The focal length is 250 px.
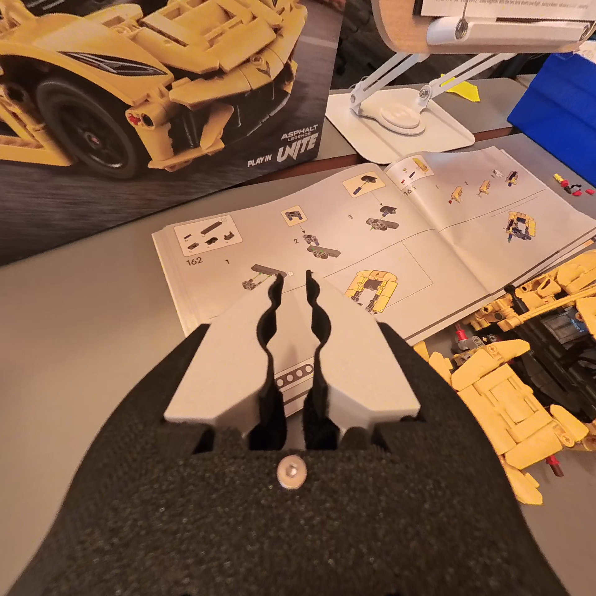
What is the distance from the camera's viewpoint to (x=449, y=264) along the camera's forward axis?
235mm

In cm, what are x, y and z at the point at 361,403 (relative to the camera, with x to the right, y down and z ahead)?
(1.7, 2.8, 6.6)

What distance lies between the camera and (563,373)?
7.06 inches

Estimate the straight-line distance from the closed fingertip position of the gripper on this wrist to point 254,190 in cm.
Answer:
16.7

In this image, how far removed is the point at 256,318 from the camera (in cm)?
9.6

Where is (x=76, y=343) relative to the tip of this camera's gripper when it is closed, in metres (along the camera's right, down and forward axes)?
(-0.158, 0.047, 0.025)

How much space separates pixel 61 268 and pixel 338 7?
307 millimetres

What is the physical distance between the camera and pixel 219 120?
21.0 cm

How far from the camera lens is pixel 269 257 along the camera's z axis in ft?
0.77

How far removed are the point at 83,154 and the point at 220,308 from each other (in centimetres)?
14.0

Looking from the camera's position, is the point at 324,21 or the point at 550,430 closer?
the point at 550,430

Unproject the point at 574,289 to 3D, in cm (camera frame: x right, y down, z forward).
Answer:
(23.5, -0.7, 21.3)

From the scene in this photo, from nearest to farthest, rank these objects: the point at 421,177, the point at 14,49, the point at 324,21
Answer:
the point at 14,49 → the point at 324,21 → the point at 421,177

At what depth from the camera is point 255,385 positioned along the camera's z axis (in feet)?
0.23

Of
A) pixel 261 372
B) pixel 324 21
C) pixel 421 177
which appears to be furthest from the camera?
pixel 421 177

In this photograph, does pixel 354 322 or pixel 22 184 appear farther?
pixel 22 184

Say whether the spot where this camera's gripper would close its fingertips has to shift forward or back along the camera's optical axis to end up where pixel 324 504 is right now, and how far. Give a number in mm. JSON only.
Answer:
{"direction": "back", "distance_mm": 107}

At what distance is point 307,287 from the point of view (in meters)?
0.14

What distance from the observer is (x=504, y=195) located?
343mm

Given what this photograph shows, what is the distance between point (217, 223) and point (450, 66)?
2884 mm

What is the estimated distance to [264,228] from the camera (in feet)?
0.81

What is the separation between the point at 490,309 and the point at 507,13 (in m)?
0.27

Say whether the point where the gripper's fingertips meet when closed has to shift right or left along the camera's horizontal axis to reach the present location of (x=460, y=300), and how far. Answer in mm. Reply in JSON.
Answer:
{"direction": "right", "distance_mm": 143}

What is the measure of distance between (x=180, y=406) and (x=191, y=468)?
19 mm

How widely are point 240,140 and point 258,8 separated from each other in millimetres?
85

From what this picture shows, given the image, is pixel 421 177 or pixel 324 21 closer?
pixel 324 21

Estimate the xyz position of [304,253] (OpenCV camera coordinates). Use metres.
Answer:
(0.006, -0.043, 0.241)
